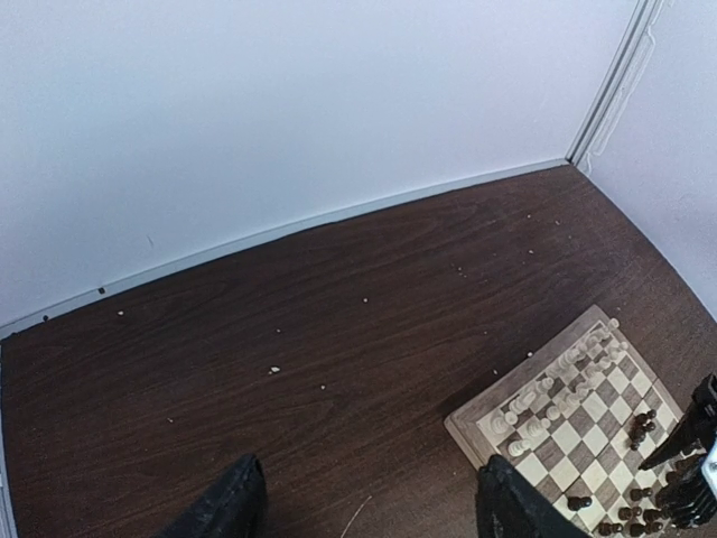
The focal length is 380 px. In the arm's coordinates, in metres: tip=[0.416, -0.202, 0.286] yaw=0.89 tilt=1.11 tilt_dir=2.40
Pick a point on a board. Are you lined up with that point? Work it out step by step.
Board: pixel (580, 456)
Spot straight below the gripper: (338, 522)
Error right in the image ≈ 0.258 m
Error up in the image ≈ 0.048 m
Image right, in the arm's axes = (cos(yaw), sin(yaw)) = (cos(0.89), sin(0.89)) = (0.629, 0.777)
Image up, in the arm's axes = (-sin(yaw), cos(yaw)) = (-0.777, 0.629)
Move = error right · image right + error up · image up = 0.258 · (0.629, 0.777) + 0.048 · (-0.777, 0.629) = (0.125, 0.231) m
Goal = tip + move = (0.416, -0.202) + (0.125, 0.231) = (0.541, 0.029) m
Length of the move = √(0.125² + 0.231²) = 0.263 m
Lined up (within 0.02 m)? 0.263 ≥ 0.02, so no
